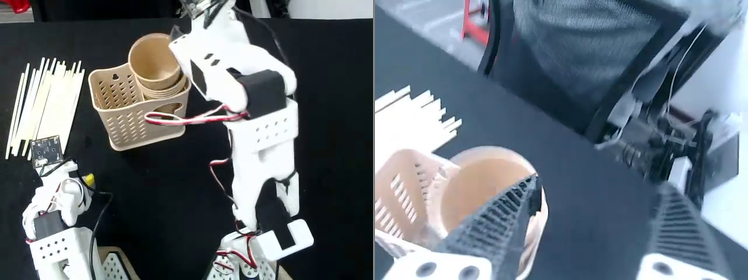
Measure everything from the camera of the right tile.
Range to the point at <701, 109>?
1.499 m

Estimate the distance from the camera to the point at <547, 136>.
0.480 m

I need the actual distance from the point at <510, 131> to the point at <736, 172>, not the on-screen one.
0.899 m

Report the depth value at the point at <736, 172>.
0.967 m

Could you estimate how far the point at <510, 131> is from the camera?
0.464 m

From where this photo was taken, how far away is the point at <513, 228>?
0.092 m

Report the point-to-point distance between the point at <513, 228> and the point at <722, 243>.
0.479 m

